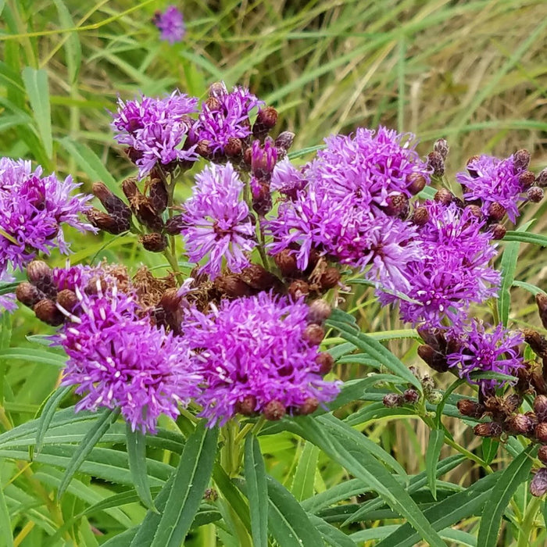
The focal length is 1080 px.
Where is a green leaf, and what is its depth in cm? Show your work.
Pixel: (256, 491)
Opposite edges: (252, 435), (261, 546)
Size in pixels = sqrt((261 - 252)^2 + (546 - 435)^2) = 111 px
Actual size: about 3.2 cm
Depth = focal length * actual size / size in pixels = 1080 * 3.2 / 111 = 31.1 cm
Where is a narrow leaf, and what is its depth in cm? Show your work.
Pixel: (139, 465)
Opposite edges: (127, 422), (147, 508)
Size in pixels = sqrt((147 - 127)^2 + (508 - 422)^2) = 88 px
Actual size: about 2.5 cm
Depth = focal length * actual size / size in pixels = 1080 * 2.5 / 88 = 30.7 cm
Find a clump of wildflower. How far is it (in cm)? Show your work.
Pixel: (258, 358)
Opposite edges: (186, 334), (337, 386)
Size in pixels = sqrt((337 - 186)^2 + (386 - 334)^2) = 160 px
Actual size: about 4.4 cm
Depth = focal length * actual size / size in pixels = 1080 * 4.4 / 160 = 29.7 cm
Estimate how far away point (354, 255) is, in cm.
31.9
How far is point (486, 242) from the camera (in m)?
0.354
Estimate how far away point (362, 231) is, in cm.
32.2
